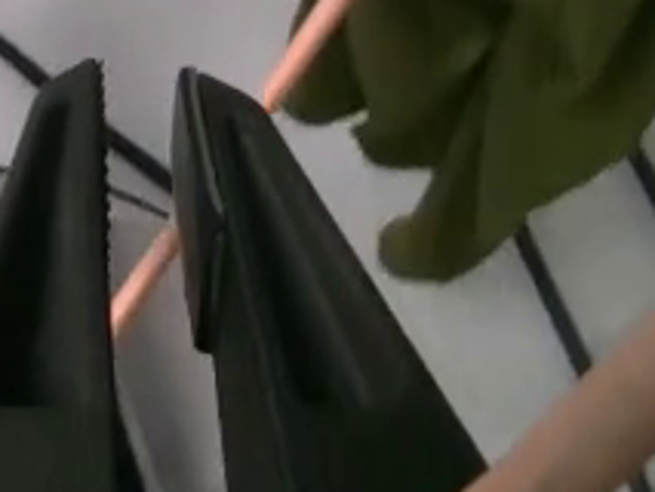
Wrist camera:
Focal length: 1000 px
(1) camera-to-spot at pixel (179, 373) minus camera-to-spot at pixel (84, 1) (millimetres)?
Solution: -358 mm
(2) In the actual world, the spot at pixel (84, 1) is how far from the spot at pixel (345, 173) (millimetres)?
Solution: 394 mm
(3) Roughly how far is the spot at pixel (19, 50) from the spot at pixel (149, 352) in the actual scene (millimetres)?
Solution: 522 mm
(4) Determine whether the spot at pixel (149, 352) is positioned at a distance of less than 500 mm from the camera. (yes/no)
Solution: no
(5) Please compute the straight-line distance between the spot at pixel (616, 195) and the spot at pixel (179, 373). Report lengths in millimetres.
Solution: 559 mm
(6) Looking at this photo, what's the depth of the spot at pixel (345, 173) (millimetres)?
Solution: 1180 mm
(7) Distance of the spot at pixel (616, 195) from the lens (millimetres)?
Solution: 1186 mm
